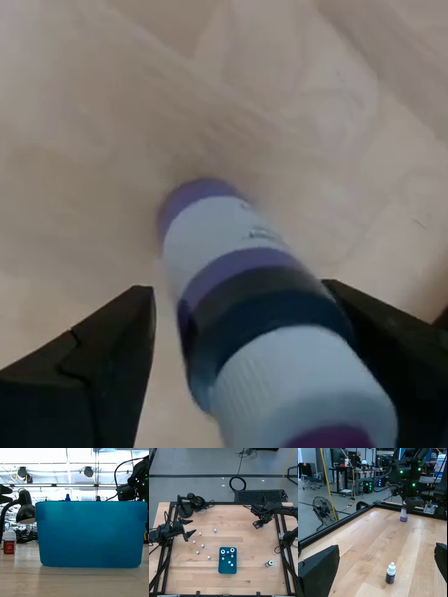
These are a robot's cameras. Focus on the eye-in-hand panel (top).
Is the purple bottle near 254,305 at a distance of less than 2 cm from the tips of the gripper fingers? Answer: no
